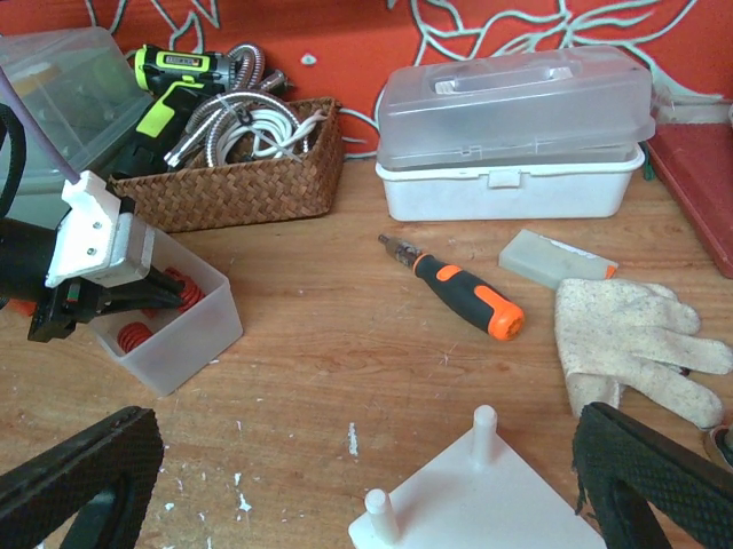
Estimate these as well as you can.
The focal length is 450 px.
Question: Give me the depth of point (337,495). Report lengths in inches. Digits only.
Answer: 12.3

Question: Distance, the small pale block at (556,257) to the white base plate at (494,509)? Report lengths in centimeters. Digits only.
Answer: 24.1

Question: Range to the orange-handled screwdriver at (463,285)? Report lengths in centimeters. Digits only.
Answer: 39.3

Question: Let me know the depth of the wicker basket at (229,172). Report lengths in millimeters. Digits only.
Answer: 504

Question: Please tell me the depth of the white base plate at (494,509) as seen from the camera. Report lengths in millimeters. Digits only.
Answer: 277

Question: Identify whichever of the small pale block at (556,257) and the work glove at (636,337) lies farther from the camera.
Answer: small pale block

